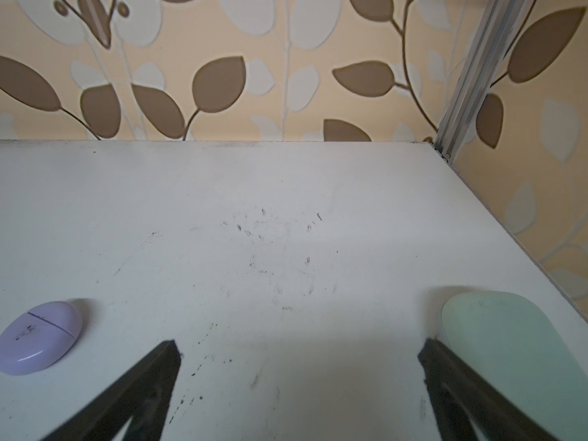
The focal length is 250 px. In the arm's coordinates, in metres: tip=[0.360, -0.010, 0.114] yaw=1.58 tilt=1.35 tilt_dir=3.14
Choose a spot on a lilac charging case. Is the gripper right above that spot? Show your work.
Lilac charging case: pixel (42, 334)
Going straight down, the gripper lands at: (291, 431)
Gap right in the image ≈ -0.183 m
Gap up in the image ≈ 0.049 m
Image right, in the arm's axes = (cos(yaw), sin(yaw)) = (cos(1.58), sin(1.58)) = (-0.009, 1.000)
Image up, in the arm's axes = (-sin(yaw), cos(yaw)) = (-1.000, -0.009)
Move = gap right × image right + gap up × image up = -0.183 × (-0.009, 1.000) + 0.049 × (-1.000, -0.009) = (-0.047, -0.183) m
Target = tip + move = (0.360, -0.010) + (-0.047, -0.183) = (0.313, -0.193) m
Distance to move = √((-0.047)² + (-0.183)²) = 0.189 m
Lined up (within 0.02 m)? 0.189 ≥ 0.02, so no
